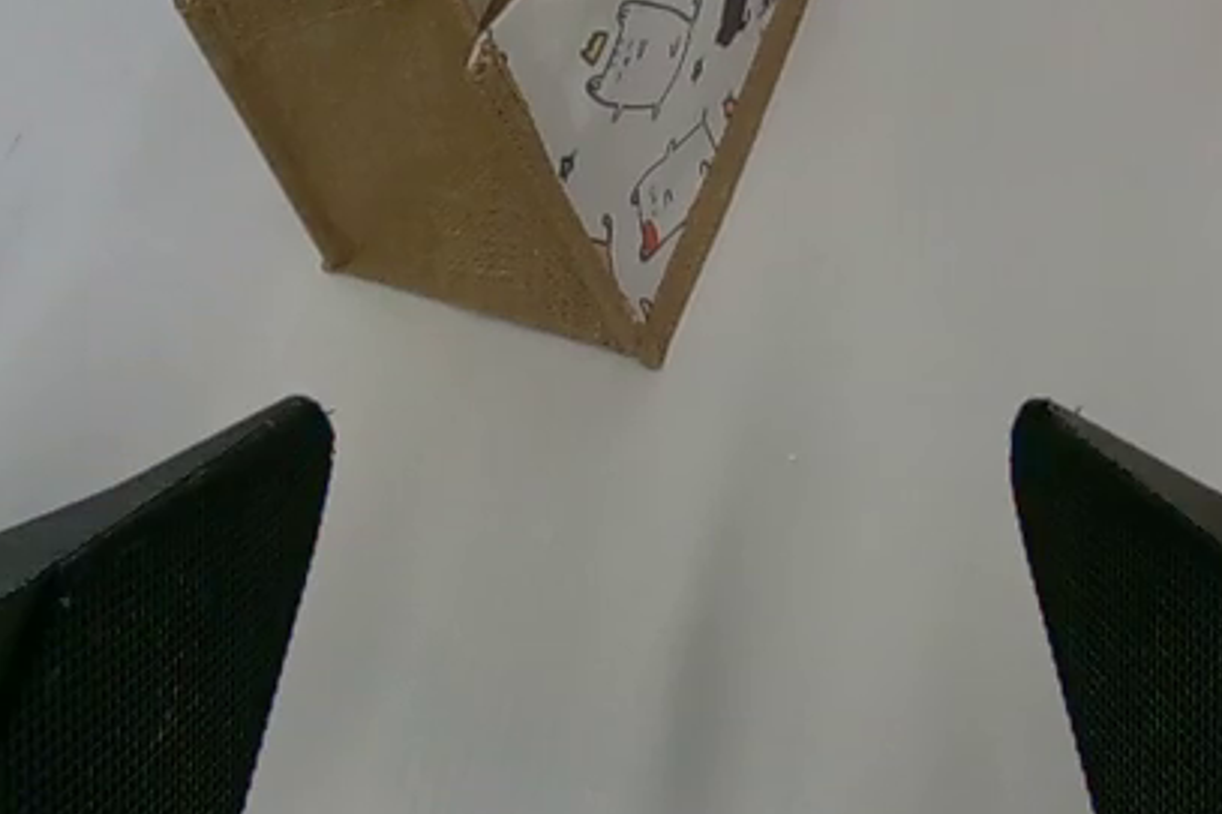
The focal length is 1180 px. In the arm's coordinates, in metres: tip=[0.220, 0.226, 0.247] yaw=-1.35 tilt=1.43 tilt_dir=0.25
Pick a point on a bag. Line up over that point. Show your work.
Bag: at (502, 22)
Spot straight below the gripper: (807, 745)
Gap right in the image ≈ -0.056 m
Gap up in the image ≈ 0.145 m
Image right, in the arm's axes = (cos(yaw), sin(yaw)) = (cos(-1.35), sin(-1.35)) = (0.219, -0.976)
Image up, in the arm's axes = (-sin(yaw), cos(yaw)) = (0.976, 0.219)
Move = gap right × image right + gap up × image up = -0.056 × (0.219, -0.976) + 0.145 × (0.976, 0.219) = (0.129, 0.086) m
Goal = tip + move = (0.220, 0.226) + (0.129, 0.086) = (0.349, 0.312) m
Distance to move = √(0.129² + 0.086²) = 0.155 m
Lined up already (within 0.02 m)? 0.155 ≥ 0.02, so no
